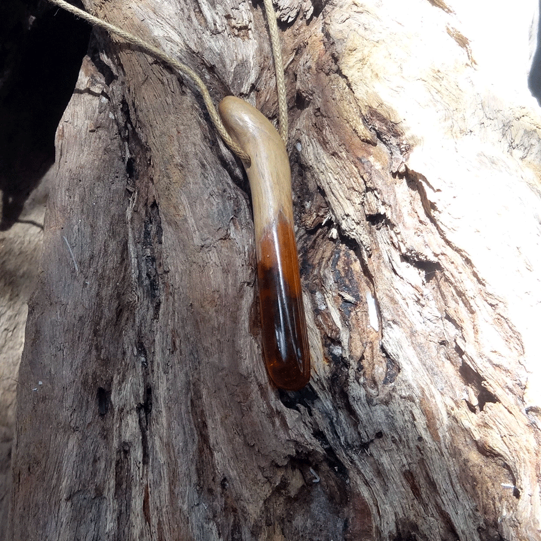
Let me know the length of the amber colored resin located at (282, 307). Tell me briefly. Taking its longest dimension, the amber colored resin located at (282, 307) measures about 44 mm.
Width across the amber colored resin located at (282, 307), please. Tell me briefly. Edge to edge, the amber colored resin located at (282, 307) spans 11 mm.
